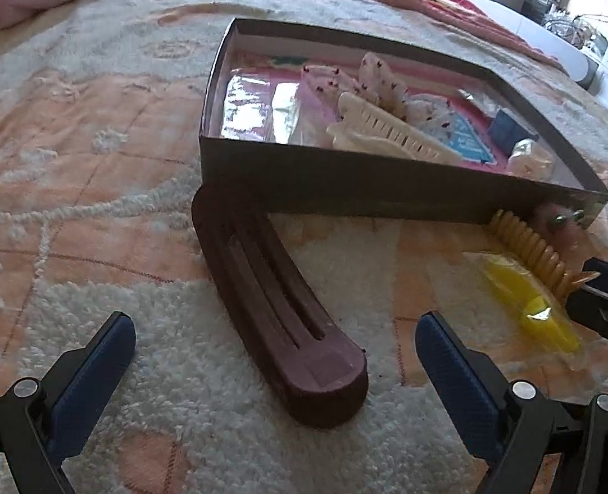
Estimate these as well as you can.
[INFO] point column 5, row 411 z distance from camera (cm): 5
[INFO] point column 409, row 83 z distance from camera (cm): 32
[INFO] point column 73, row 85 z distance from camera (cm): 23
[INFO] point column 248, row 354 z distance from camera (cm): 12
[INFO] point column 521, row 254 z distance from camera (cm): 17
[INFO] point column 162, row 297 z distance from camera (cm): 12
